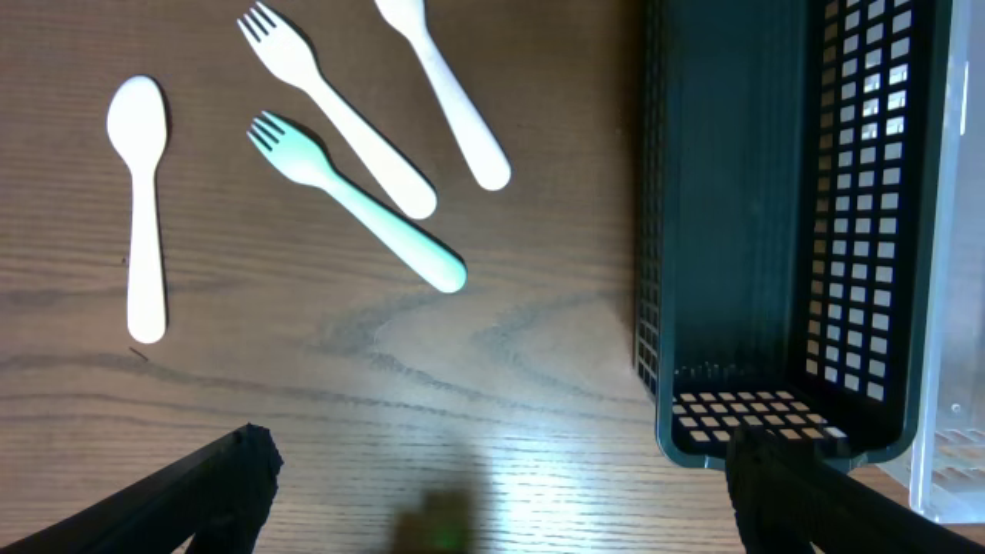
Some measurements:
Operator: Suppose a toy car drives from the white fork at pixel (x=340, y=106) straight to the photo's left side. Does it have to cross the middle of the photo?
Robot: no
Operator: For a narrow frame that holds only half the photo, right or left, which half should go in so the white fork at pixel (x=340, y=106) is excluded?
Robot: right
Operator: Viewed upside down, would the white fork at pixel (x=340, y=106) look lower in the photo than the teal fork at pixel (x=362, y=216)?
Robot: yes
